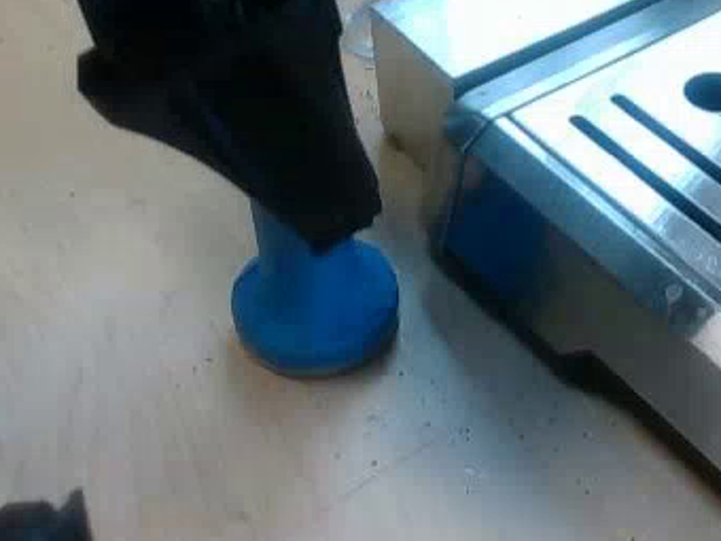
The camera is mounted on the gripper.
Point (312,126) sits 12 in from the camera.
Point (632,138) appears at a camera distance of 14 in.
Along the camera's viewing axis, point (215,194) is 18 in out.
